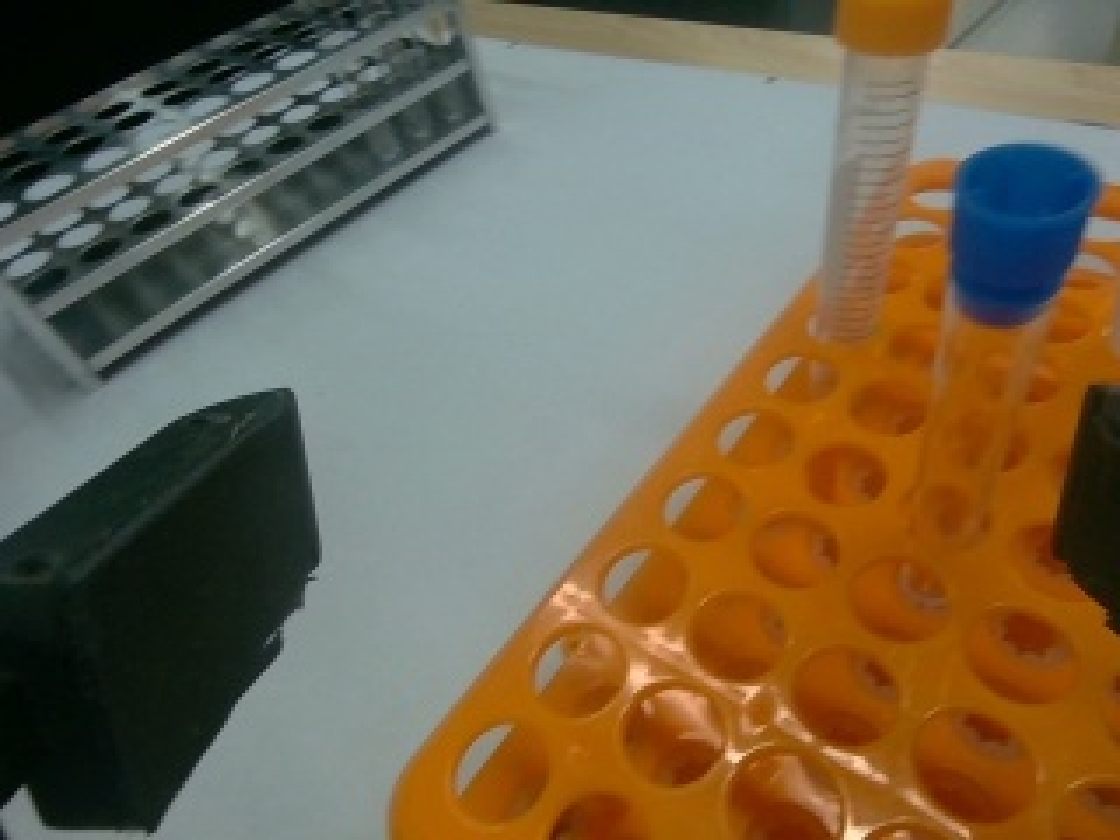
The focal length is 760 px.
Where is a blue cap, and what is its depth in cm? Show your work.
Position in the image: (1023, 183)
Edges: (1025, 145), (1025, 320)
Apparent span = 320 - 145 = 175 px
Actual span ≈ 2.2 cm
Depth = focal length * actual span / apparent span = 760 * 2.2 / 175 = 9.6 cm
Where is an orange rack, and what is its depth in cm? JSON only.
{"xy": [771, 677], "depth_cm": 14.0}
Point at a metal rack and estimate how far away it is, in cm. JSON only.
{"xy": [120, 208], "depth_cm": 32.6}
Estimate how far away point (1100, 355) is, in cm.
17.6
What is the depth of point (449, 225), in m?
0.364
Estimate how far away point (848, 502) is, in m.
0.170
